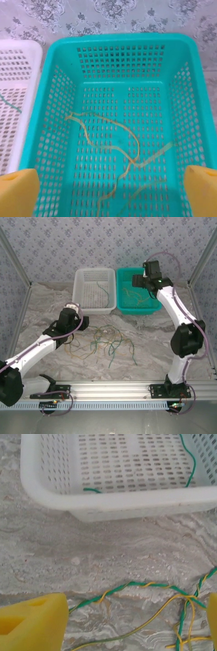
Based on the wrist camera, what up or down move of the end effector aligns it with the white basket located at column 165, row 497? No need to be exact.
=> up 13 mm
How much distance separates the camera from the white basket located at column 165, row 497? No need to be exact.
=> 184 mm
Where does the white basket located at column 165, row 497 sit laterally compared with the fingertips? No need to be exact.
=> right 24 mm
